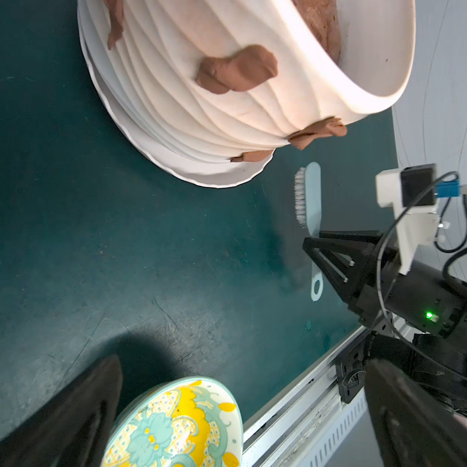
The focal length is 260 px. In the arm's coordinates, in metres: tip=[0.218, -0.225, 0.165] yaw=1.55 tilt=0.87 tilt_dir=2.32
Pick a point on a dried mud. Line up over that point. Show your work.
Dried mud: at (238, 72)
Spot straight below the gripper: (122, 309)
Gap right in the image ≈ 0.006 m
Gap up in the image ≈ 0.118 m
Image right, in the arm's axes = (cos(yaw), sin(yaw)) = (cos(1.55), sin(1.55)) = (0.021, 1.000)
Image up, in the arm's axes = (-sin(yaw), cos(yaw)) = (-1.000, 0.021)
Move = gap right · image right + gap up · image up = 0.006 · (0.021, 1.000) + 0.118 · (-1.000, 0.021) = (-0.118, 0.008) m
Target = tip + move = (0.218, -0.225) + (-0.118, 0.008) = (0.100, -0.217) m
Distance to move = √((-0.118)² + 0.008²) = 0.118 m
Lined up before moving (within 0.02 m)? 0.118 ≥ 0.02, so no
